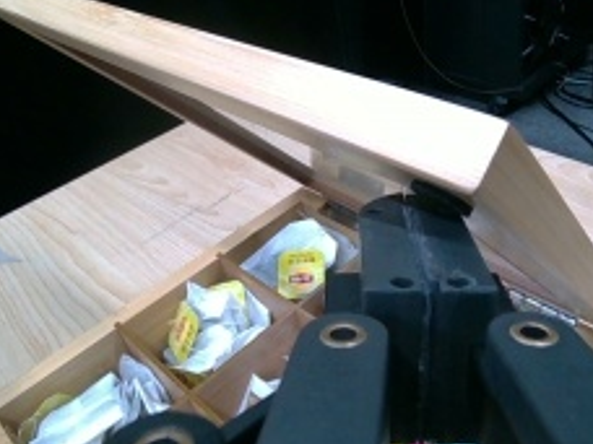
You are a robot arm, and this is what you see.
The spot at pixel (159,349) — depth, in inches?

13.3

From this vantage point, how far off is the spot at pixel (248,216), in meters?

0.502

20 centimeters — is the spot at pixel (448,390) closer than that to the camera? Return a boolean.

True

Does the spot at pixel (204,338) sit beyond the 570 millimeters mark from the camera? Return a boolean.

False

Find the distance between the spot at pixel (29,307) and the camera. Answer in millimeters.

459

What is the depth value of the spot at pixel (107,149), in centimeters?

123.5

